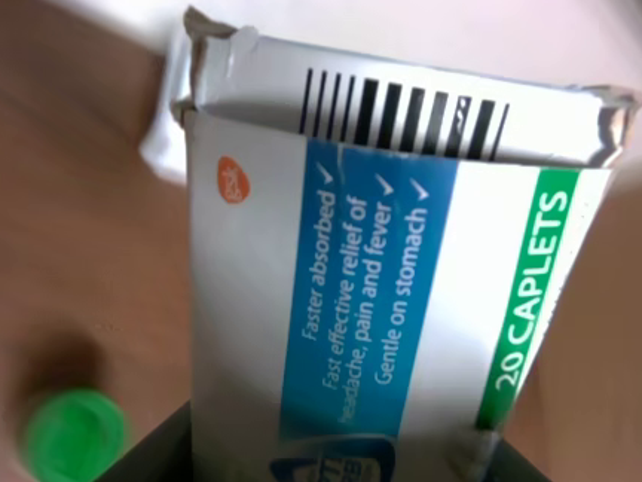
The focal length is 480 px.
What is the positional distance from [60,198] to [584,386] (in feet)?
2.897

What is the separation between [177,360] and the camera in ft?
1.550

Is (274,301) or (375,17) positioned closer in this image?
(274,301)

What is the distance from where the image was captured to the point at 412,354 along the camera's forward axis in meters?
0.060

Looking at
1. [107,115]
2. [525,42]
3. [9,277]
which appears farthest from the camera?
[525,42]

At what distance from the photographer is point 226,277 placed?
0.063m

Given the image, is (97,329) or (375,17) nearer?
(97,329)

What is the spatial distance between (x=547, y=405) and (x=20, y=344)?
88.2 cm

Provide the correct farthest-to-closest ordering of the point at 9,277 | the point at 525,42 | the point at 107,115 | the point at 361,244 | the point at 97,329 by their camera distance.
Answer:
1. the point at 525,42
2. the point at 107,115
3. the point at 97,329
4. the point at 9,277
5. the point at 361,244

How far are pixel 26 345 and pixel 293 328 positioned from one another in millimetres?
415

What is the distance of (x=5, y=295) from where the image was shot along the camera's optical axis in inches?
15.33

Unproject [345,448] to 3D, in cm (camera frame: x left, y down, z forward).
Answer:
(-0.3, 2.8, 6.5)

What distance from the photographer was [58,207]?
43.1cm

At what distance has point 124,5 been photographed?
492 millimetres

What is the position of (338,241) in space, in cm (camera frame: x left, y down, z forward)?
(-0.2, 0.0, 5.7)

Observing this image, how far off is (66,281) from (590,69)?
656 millimetres

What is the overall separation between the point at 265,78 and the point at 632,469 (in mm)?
988

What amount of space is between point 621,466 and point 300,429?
96.8 cm

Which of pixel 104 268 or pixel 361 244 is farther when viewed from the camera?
pixel 104 268

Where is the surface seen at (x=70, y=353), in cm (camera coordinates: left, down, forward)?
(21.7, 9.7, 41.1)

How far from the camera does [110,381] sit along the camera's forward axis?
427mm

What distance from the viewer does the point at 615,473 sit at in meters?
0.809

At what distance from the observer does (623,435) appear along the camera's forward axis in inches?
31.82
